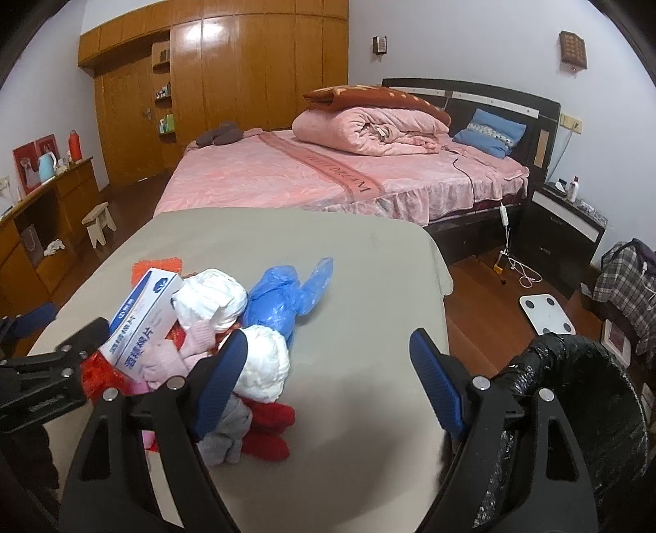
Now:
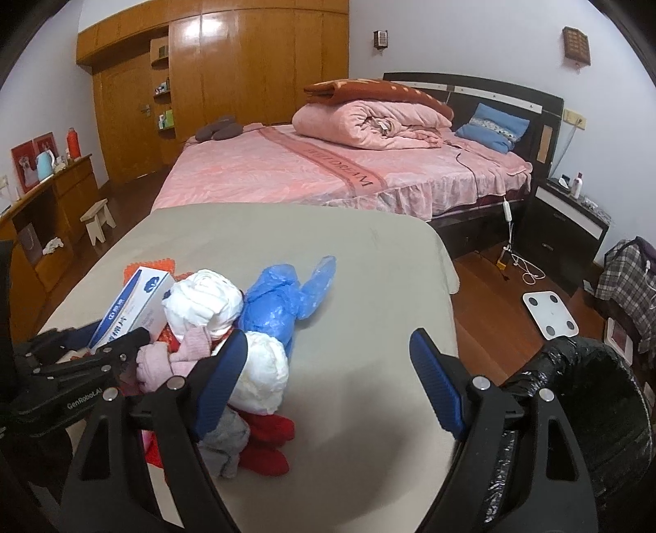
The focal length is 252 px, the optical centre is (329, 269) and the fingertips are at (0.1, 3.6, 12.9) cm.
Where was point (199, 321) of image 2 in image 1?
[205, 314]
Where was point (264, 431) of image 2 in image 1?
[266, 417]
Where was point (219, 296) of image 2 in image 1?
[226, 292]
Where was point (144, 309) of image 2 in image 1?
[153, 309]
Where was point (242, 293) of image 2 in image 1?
[246, 291]
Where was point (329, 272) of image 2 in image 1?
[327, 272]
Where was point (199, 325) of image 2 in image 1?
[205, 318]
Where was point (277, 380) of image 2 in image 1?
[279, 370]
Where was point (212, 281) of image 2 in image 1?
[219, 279]
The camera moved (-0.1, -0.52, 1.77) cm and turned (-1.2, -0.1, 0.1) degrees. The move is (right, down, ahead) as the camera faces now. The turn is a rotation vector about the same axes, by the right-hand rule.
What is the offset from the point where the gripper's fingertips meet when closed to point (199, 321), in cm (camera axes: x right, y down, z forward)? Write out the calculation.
In image 1: (205, 314)
Lens distortion: too large to triangulate
Depth by eye ≈ 15.9 cm
Right of the camera ≈ -9.2 cm
Down from the camera ≈ 3.7 cm
From the fingertips = (right, down, depth) - fingertips = (-9.2, 3.7, 15.9) - (0.1, 3.6, 12.9) = (-9.3, 0.1, 3.0) cm
Would closing now pinch that exact spot? no
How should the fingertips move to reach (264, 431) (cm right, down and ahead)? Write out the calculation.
In image 1: (266, 417)
Lens distortion: too large to triangulate
Depth by eye ≈ 13.8 cm
Right of the camera ≈ -4.3 cm
Down from the camera ≈ 10.8 cm
From the fingertips = (right, down, depth) - fingertips = (-4.3, 10.8, 13.8) - (0.1, 3.6, 12.9) = (-4.4, 7.2, 0.9) cm
Would closing now pinch that exact spot? no
